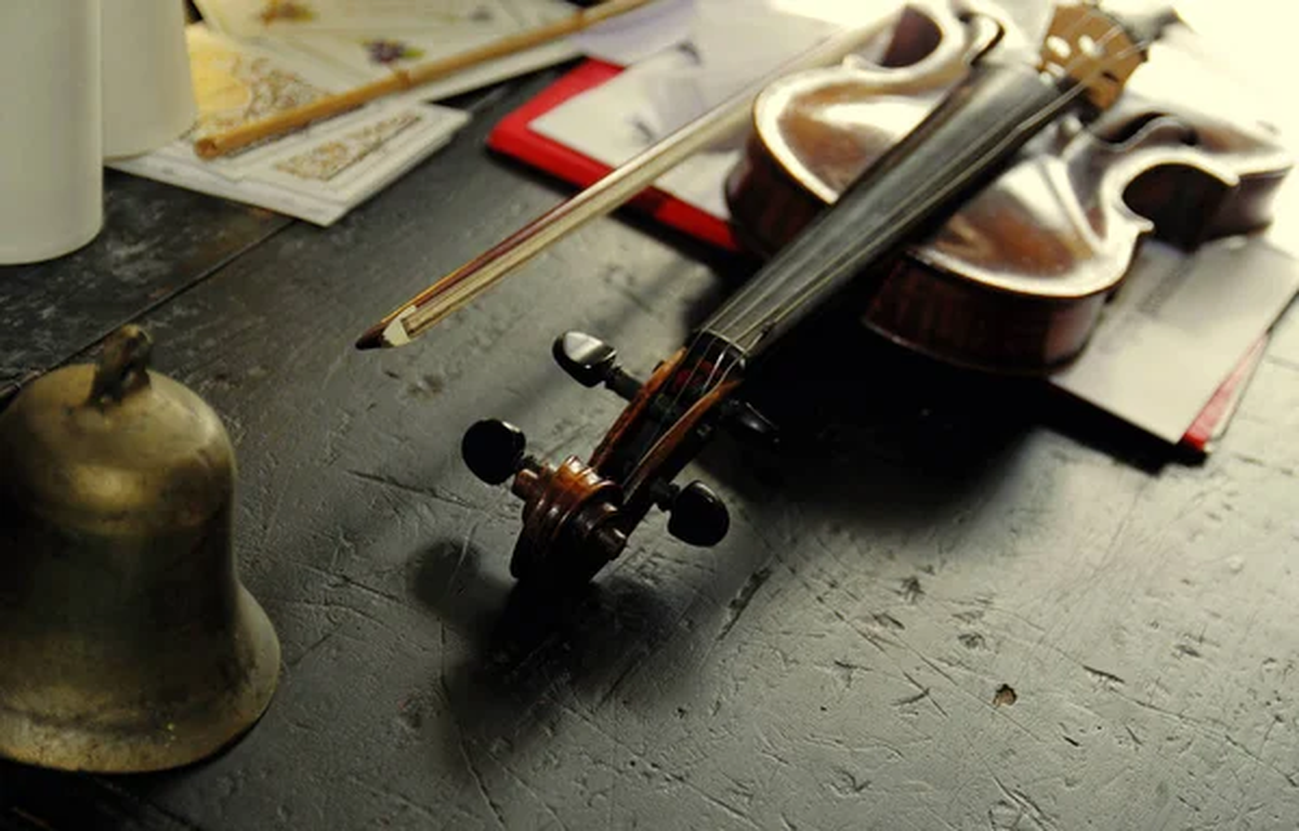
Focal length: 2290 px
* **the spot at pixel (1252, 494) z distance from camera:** 4.1 feet
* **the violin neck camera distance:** 4.0 feet
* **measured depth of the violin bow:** 4.0 feet
